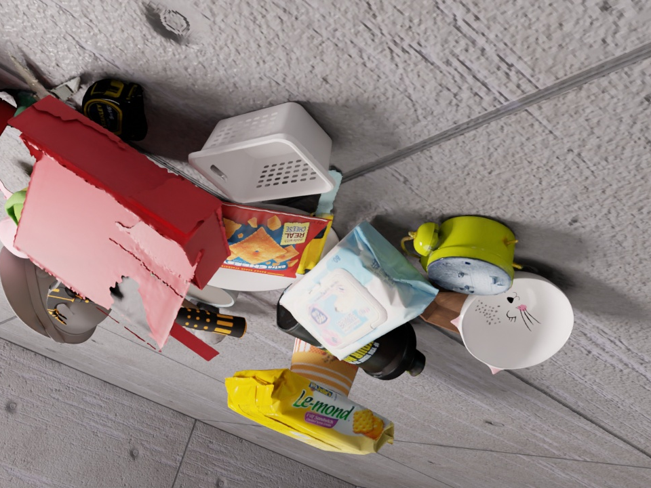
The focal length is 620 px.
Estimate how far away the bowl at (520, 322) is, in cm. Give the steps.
Edges: (465, 347), (568, 298)
Physical size across the line of sight ≈ 12.5 cm
Size in the image = √((568 − 465)² + (347 − 298)²) = 114 px
Depth = focal length × physical size ÷ size in the image = 620 × 12.5 ÷ 114 = 68.0 cm
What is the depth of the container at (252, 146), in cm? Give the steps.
Edges: (188, 162), (331, 143)
Physical size across the line of sight ≈ 13.4 cm
Size in the image = √((331 − 188)² + (162 − 143)²) = 144 px
Depth = focal length × physical size ÷ size in the image = 620 × 13.4 ÷ 144 = 57.7 cm
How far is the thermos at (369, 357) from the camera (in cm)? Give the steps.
Edges: (281, 330), (420, 351)
Physical size across the line of sight ≈ 19.5 cm
Size in the image = √((420 − 281)² + (351 − 330)²) = 141 px
Depth = focal length × physical size ÷ size in the image = 620 × 19.5 ÷ 141 = 85.7 cm
